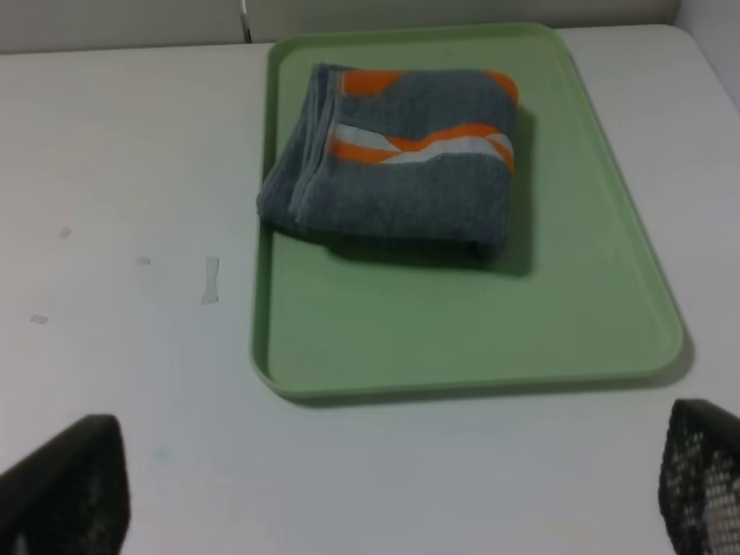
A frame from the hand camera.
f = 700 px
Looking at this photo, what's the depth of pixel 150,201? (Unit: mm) Approximately 523 millimeters
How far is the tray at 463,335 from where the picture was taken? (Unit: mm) Approximately 445 millimeters
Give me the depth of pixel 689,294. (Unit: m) Approximately 0.466 meters
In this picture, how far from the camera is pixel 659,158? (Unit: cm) Approximately 54.7 centimeters
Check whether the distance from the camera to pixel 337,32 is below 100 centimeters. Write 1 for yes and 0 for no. 1
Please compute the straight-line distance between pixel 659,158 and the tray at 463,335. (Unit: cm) Approximately 23.2 centimeters
